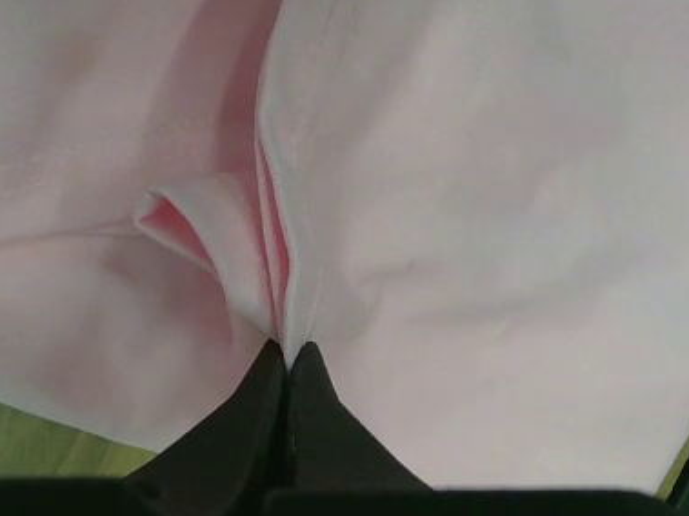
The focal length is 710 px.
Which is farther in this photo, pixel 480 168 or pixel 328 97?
pixel 480 168

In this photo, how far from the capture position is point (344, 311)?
0.20 metres

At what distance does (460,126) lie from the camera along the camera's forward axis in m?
0.20

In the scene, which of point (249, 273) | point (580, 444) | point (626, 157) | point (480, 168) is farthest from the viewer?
point (580, 444)

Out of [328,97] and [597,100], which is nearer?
[328,97]

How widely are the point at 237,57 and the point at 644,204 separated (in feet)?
0.46

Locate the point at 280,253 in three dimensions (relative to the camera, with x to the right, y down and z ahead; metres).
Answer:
(-0.014, -0.001, 0.158)

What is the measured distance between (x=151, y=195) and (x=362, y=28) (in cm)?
6.7

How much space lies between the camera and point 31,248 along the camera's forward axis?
0.554 ft

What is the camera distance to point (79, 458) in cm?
19.1

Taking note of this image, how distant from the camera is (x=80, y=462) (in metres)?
0.19

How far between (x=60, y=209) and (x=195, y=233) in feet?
0.11

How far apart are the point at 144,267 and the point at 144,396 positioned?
37 mm

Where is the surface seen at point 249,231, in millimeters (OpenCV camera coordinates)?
(-22, -6, 161)

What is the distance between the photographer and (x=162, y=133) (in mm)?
175

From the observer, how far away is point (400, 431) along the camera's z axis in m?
0.22

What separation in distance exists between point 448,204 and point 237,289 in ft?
0.24

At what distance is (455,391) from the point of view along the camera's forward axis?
0.22 m

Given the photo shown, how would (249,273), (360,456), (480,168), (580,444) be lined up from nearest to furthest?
(360,456) < (249,273) < (480,168) < (580,444)

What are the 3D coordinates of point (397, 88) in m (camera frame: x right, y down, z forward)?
(0.013, -0.044, 0.185)

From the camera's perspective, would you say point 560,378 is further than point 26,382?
Yes

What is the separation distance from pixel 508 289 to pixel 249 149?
90mm

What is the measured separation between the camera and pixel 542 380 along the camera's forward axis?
0.23 m
